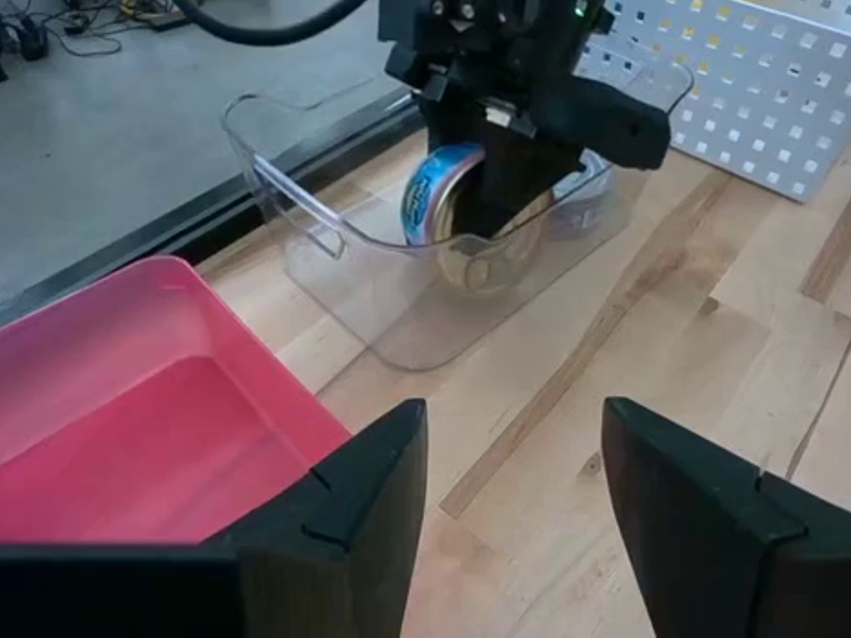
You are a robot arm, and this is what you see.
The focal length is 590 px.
Q: How far is the pink tray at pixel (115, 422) in front of your fingers, counting only the gripper's forward direction? Use cm.
A: 17.4 cm.
Q: Should the jaws be shifted right to match up with the pink tray?
A: No.
